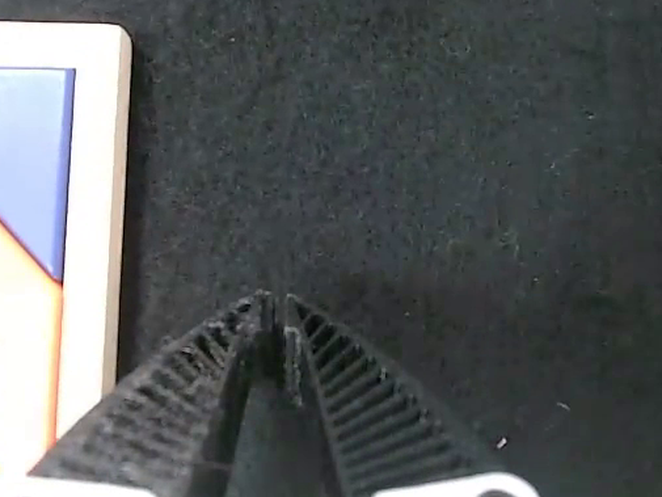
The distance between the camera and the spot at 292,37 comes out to 13.8 cm.
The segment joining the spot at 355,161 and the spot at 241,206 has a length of 2.8 cm.
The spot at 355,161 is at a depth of 13.7 cm.
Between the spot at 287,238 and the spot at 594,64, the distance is 8.2 cm.
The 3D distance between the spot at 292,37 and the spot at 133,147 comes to 4.6 cm.
